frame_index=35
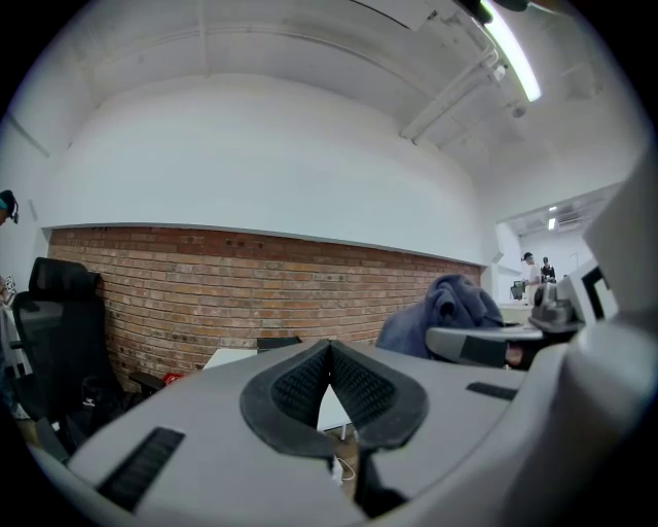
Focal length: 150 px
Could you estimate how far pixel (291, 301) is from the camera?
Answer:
Approx. 0.925 m.
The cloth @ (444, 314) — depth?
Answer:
Approx. 0.120 m.
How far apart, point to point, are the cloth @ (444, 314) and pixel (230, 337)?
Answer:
Approx. 1.019 m.
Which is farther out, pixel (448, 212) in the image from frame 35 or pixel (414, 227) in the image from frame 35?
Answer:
Pixel (448, 212) in the image from frame 35.
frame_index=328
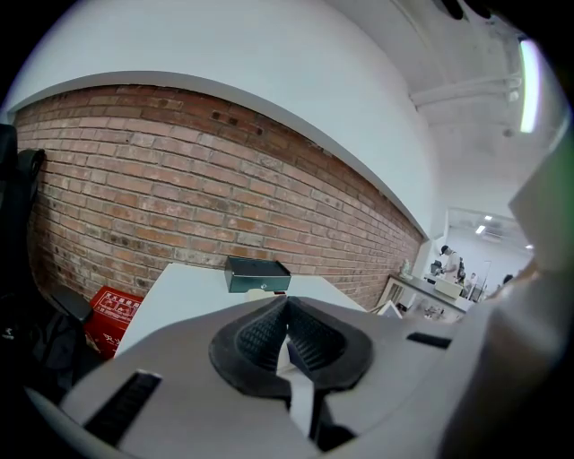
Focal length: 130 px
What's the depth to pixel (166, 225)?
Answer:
Approx. 0.428 m.
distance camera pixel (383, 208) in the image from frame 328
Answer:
Approx. 1.005 m.
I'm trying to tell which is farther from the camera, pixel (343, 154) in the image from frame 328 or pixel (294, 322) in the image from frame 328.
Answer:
Pixel (343, 154) in the image from frame 328.
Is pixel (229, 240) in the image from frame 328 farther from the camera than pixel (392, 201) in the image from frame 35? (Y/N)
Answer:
N.
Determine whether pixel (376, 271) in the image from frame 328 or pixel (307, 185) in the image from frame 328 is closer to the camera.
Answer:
Pixel (307, 185) in the image from frame 328.
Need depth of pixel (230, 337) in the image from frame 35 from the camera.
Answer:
Approx. 0.771 m.
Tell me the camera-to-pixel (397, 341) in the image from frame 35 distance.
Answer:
Approx. 0.133 m.
